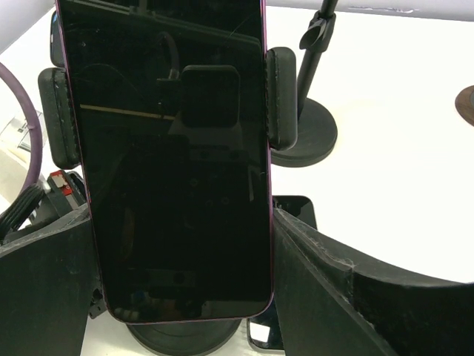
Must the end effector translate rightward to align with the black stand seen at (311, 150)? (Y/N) Y
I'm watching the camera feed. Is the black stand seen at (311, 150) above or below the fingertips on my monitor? above
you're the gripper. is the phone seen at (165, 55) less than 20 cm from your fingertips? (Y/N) Y
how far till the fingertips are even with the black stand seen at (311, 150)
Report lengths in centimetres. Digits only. 17.5
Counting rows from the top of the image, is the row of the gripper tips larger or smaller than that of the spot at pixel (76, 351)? smaller
